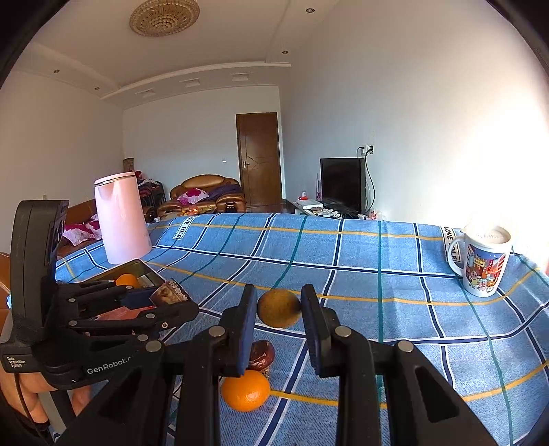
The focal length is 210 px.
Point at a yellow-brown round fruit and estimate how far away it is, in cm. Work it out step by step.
Location: (279, 308)
Endpoints: (278, 328), (280, 288)
Apparent size = √((280 - 278)² + (328 - 288)²) = 40 px
Real size ≈ 2.3 cm
Distance from the camera = focal length · real size / apparent size = 210 · 2.3 / 40 = 12.1 cm
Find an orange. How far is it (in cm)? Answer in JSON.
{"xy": [245, 390], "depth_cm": 12.7}
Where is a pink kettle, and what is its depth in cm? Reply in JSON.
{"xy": [121, 217], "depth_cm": 39.7}
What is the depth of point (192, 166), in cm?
393.9
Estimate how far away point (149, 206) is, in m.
3.292
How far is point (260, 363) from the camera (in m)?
0.158
